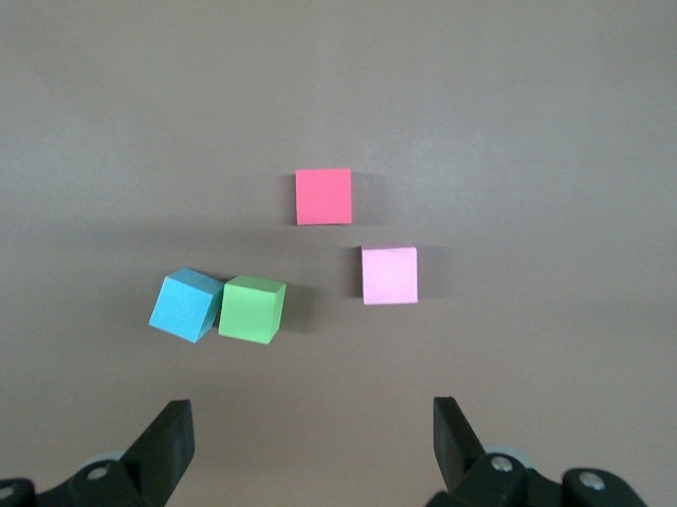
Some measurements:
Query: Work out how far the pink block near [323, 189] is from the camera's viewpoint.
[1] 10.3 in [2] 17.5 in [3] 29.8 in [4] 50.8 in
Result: 2
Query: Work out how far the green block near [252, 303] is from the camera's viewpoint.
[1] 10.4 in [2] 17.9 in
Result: 2
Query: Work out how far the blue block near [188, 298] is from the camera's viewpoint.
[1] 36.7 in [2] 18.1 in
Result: 2
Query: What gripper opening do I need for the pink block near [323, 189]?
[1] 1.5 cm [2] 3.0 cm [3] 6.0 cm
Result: 3
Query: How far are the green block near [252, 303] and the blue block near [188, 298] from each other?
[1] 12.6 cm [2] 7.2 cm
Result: 2
